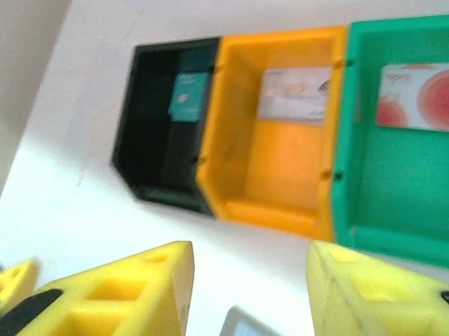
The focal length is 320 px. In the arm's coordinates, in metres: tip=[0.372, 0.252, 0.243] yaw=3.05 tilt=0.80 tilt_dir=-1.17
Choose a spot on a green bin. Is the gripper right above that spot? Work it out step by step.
Green bin: at (410, 191)
Going straight down, the gripper lands at: (351, 230)
Offset right in the picture ≈ 0.045 m
Offset up in the picture ≈ 0.032 m
Picture right, in the arm's axes = (cos(yaw), sin(yaw)) = (cos(3.05), sin(3.05)) = (-0.996, 0.091)
Picture up, in the arm's axes = (-sin(yaw), cos(yaw)) = (-0.091, -0.996)
Move = offset right × picture right + offset up × picture up = 0.045 × (-0.996, 0.091) + 0.032 × (-0.091, -0.996) = (-0.048, -0.028) m
Goal = tip + move = (0.372, 0.252) + (-0.048, -0.028) = (0.324, 0.224) m
Length of the move = √((-0.048)² + (-0.028)²) = 0.056 m
Lined up (within 0.02 m)? 0.056 ≥ 0.02, so no
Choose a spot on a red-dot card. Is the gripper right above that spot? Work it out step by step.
Red-dot card: at (438, 98)
Going straight down, the gripper lands at: (351, 230)
Offset right in the picture ≈ 0.075 m
Offset up in the picture ≈ 0.109 m
Picture right, in the arm's axes = (cos(yaw), sin(yaw)) = (cos(3.05), sin(3.05)) = (-0.996, 0.091)
Picture up, in the arm's axes = (-sin(yaw), cos(yaw)) = (-0.091, -0.996)
Move = offset right × picture right + offset up × picture up = 0.075 × (-0.996, 0.091) + 0.109 × (-0.091, -0.996) = (-0.085, -0.102) m
Goal = tip + move = (0.372, 0.252) + (-0.085, -0.102) = (0.287, 0.150) m
Length of the move = √((-0.085)² + (-0.102)²) = 0.133 m
Lined up (within 0.02 m)? 0.133 ≥ 0.02, so no
